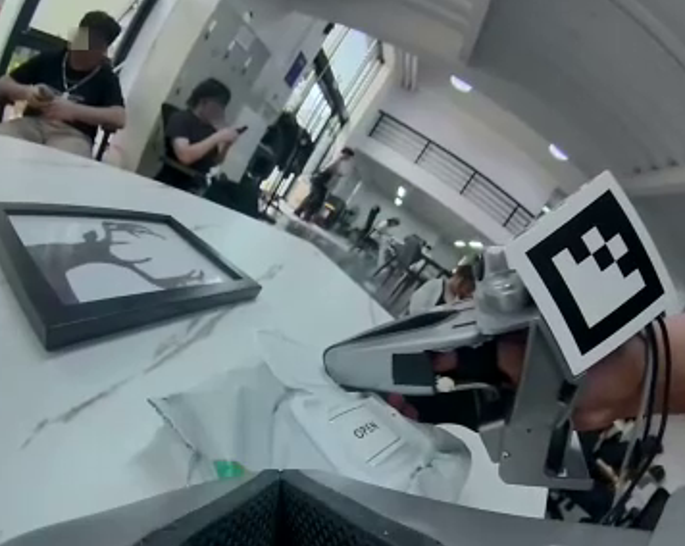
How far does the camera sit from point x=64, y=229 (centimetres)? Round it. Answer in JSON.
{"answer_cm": 16}
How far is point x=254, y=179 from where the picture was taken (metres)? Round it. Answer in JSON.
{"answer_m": 3.86}
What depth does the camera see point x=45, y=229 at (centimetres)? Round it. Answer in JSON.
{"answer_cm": 14}
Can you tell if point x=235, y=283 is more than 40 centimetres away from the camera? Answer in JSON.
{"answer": false}
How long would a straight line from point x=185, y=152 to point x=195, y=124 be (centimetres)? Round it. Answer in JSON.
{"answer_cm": 27}
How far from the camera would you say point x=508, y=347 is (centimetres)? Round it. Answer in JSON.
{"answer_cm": 15}
